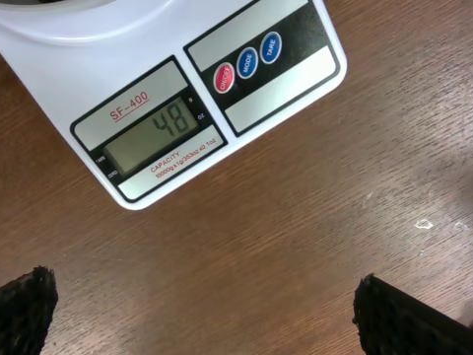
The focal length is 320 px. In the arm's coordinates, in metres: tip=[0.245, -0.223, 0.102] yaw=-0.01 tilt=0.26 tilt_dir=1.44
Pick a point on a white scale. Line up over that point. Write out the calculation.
White scale: pixel (162, 79)
Spot straight below the gripper: (204, 195)
Gap right in the picture ≈ -0.024 m
Gap up in the picture ≈ 0.069 m
Picture right, in the arm's axes = (cos(yaw), sin(yaw)) = (cos(-0.01), sin(-0.01)) = (1.000, -0.010)
Picture up, in the arm's axes = (-sin(yaw), cos(yaw)) = (0.010, 1.000)
Move = gap right * picture right + gap up * picture up = -0.024 * (1.000, -0.010) + 0.069 * (0.010, 1.000) = (-0.023, 0.069) m
Target = tip + move = (0.245, -0.223) + (-0.023, 0.069) = (0.222, -0.154) m
Length of the move = sqrt((-0.023)^2 + 0.069^2) = 0.073 m
Lined up to begin with (within 0.02 m)? 0.073 >= 0.02, so no
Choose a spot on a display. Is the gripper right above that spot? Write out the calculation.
Display: pixel (169, 122)
Spot straight below the gripper: (204, 195)
Gap right in the picture ≈ -0.019 m
Gap up in the picture ≈ 0.046 m
Picture right, in the arm's axes = (cos(yaw), sin(yaw)) = (cos(-0.01), sin(-0.01)) = (1.000, -0.010)
Picture up, in the arm's axes = (-sin(yaw), cos(yaw)) = (0.010, 1.000)
Move = gap right * picture right + gap up * picture up = -0.019 * (1.000, -0.010) + 0.046 * (0.010, 1.000) = (-0.019, 0.046) m
Target = tip + move = (0.245, -0.223) + (-0.019, 0.046) = (0.226, -0.177) m
Length of the move = sqrt((-0.019)^2 + 0.046^2) = 0.050 m
Lined up (within 0.02 m)? 0.050 >= 0.02, so no
